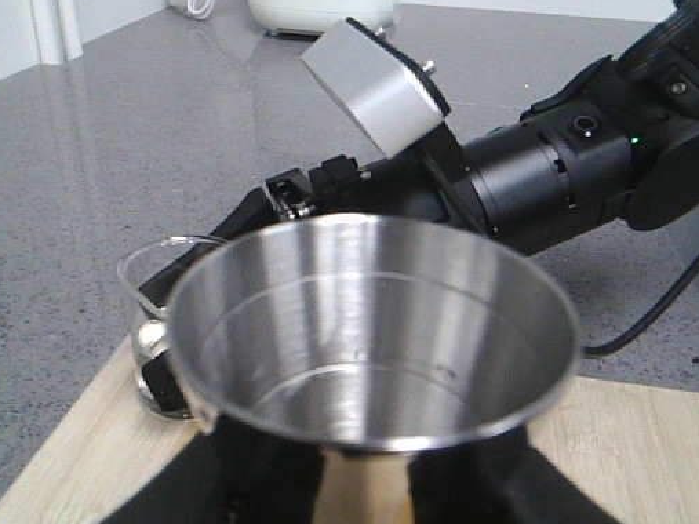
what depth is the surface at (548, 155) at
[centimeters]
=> 27.6 cm.
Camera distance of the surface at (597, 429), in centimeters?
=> 28.2 cm.
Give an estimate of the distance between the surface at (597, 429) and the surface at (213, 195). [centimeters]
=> 32.0 cm.
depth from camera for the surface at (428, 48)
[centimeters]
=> 93.5 cm.
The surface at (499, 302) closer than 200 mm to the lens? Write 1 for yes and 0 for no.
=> 1
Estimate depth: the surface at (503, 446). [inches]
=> 2.7 in.
